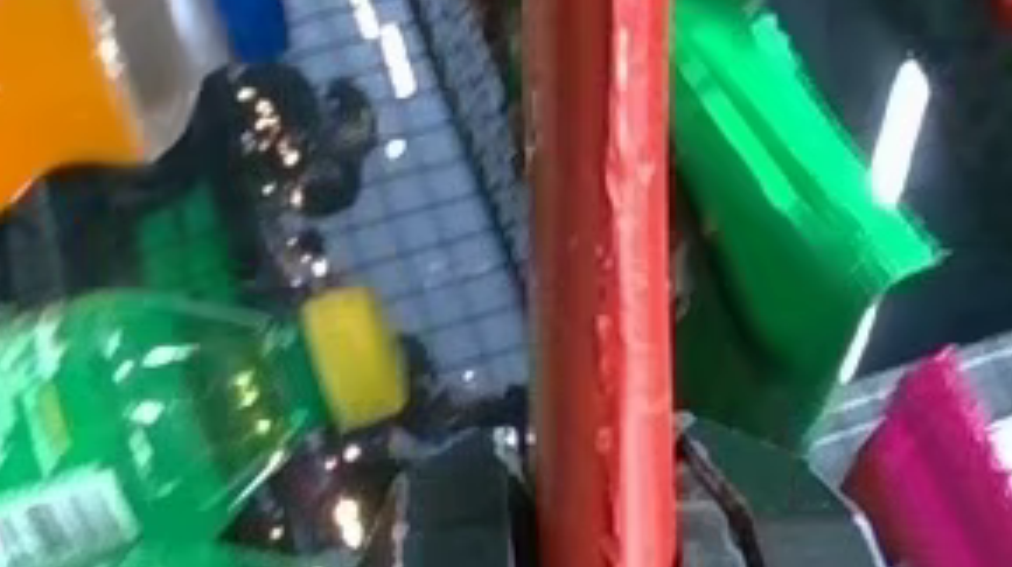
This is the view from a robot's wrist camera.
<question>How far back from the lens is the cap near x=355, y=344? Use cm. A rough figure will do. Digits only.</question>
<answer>30</answer>
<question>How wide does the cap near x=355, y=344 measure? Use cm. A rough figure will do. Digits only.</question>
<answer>2</answer>
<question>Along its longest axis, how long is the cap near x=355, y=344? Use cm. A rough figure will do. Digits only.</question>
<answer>3</answer>
